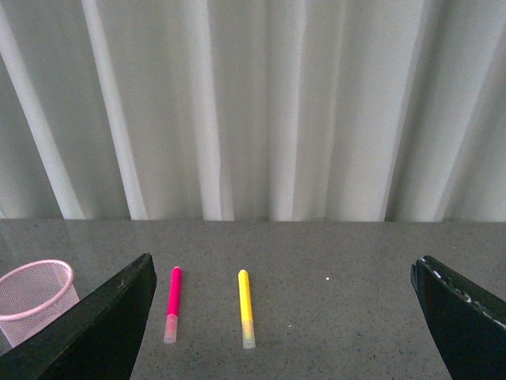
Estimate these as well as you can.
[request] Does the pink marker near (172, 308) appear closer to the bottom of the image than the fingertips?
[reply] yes
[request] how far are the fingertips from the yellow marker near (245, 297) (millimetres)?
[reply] 375
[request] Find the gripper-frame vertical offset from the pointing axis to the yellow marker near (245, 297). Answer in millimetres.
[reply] 286 down
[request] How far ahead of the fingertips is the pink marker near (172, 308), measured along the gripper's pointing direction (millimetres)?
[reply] 224
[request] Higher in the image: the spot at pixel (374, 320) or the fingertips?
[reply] the fingertips
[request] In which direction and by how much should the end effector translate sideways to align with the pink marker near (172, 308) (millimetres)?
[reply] 122 left
